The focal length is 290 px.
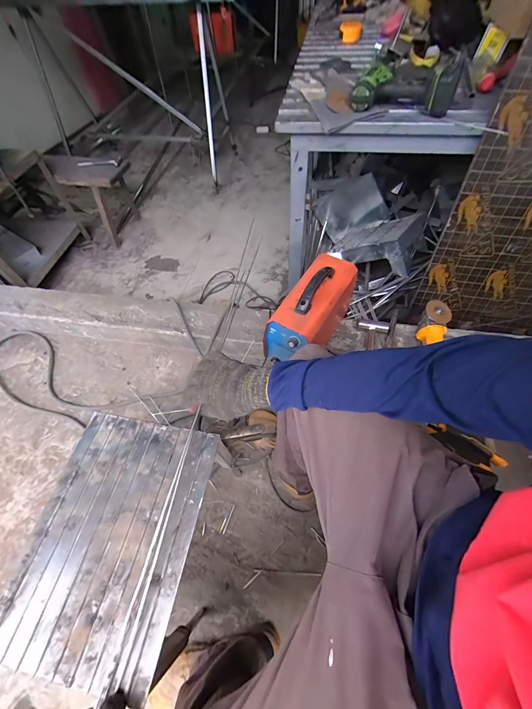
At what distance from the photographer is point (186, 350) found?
110.3 centimetres

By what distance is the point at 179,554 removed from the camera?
44.0cm

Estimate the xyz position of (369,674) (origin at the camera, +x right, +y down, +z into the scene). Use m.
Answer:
(0.113, 0.350, 0.319)

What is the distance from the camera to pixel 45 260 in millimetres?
1660

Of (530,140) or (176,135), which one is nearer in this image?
(530,140)

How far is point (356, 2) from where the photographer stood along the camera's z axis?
1205 mm

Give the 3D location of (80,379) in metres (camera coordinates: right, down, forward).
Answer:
(-0.684, 0.092, 1.075)

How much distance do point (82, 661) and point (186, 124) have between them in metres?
2.710

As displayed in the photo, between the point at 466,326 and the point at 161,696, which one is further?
the point at 466,326

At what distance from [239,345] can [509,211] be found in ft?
2.842

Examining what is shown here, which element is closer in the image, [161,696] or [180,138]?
[161,696]

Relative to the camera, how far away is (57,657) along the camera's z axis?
15.23 inches

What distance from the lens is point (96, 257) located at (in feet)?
6.048

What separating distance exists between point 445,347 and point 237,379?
0.291 meters

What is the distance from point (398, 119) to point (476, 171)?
23.6 centimetres

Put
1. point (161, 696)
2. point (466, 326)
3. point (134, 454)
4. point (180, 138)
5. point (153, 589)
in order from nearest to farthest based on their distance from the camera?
1. point (153, 589)
2. point (134, 454)
3. point (161, 696)
4. point (466, 326)
5. point (180, 138)

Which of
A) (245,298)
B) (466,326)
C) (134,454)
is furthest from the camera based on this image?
(245,298)

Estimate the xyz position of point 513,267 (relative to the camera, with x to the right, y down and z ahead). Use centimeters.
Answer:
(74.5, -26.1, 87.6)

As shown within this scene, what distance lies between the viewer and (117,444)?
0.532m

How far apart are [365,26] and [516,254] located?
42.57 inches

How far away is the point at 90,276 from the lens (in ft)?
5.835

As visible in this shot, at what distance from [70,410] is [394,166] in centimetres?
189.2

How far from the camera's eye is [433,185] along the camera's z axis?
137.6 cm
